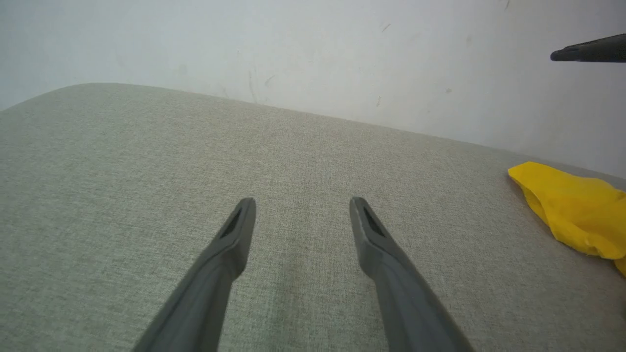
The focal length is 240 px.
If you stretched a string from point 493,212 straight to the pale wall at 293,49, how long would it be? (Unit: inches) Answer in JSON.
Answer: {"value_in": 16.0}
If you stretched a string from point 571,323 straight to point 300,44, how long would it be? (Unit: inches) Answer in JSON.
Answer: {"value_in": 19.3}
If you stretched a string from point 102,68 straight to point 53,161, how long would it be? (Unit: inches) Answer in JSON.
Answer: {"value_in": 17.3}
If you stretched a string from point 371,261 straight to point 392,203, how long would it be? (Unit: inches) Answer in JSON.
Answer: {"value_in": 5.7}
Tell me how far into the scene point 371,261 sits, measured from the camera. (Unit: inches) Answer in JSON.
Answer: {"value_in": 3.2}
